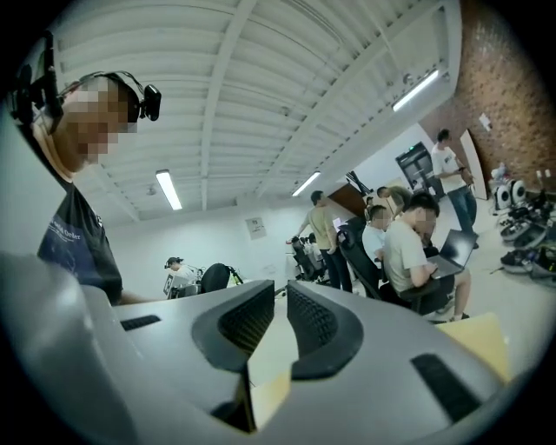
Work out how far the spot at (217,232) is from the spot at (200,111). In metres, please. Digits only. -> 2.67
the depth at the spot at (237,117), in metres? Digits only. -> 1.52
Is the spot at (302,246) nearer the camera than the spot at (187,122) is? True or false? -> false
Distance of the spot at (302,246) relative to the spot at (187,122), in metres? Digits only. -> 2.72
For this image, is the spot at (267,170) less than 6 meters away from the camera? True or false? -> true
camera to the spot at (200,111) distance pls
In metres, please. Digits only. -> 1.22
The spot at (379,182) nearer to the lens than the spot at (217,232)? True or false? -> false
